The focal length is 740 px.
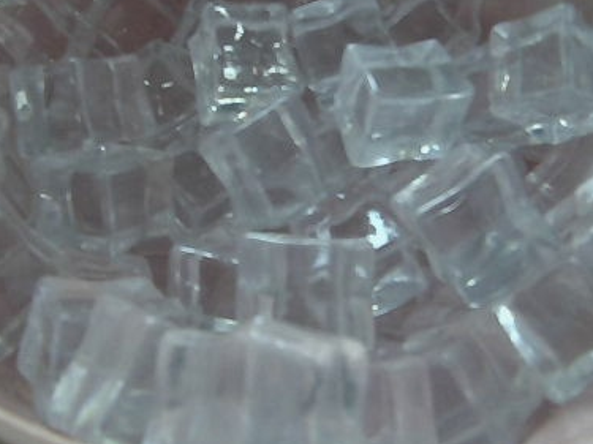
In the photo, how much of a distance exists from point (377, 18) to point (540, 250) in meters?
0.076

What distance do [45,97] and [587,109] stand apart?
0.127m

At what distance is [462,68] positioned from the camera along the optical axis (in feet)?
0.582

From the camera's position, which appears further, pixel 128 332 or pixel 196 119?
pixel 196 119

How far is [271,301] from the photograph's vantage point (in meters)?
0.151

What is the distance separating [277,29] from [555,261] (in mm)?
89

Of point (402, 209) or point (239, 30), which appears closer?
point (402, 209)

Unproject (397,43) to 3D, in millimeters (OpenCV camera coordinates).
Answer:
(29, -51, 206)

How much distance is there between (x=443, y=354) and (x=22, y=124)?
4.25 inches

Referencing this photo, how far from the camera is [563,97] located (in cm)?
16.8

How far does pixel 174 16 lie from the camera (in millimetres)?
213

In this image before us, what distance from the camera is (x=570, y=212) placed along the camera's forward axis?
15.6 cm

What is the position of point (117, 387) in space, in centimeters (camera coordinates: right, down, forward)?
(-2.9, 2.7, 12.2)

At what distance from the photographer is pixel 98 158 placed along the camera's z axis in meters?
0.170

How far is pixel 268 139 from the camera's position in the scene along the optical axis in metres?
0.176

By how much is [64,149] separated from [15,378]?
0.184 feet

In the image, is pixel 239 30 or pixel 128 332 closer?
pixel 128 332

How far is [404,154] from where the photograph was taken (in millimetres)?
176

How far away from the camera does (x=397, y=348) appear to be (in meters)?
0.160

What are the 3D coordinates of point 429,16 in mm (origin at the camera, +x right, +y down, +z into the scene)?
(38, -59, 209)

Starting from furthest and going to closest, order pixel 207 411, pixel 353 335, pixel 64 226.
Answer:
pixel 64 226 → pixel 353 335 → pixel 207 411

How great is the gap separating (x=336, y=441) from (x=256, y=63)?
0.340ft

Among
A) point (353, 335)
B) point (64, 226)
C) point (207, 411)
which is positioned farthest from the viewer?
point (64, 226)
